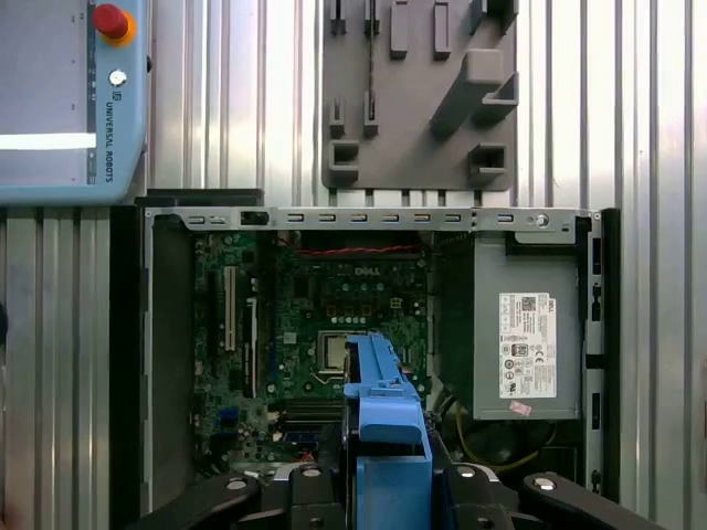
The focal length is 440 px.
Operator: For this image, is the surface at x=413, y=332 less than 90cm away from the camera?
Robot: Yes.
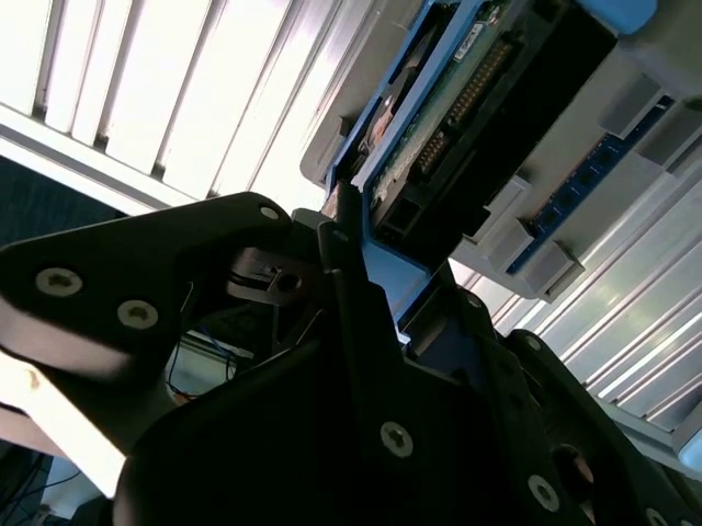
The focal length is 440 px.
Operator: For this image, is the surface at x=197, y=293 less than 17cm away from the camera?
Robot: Yes.
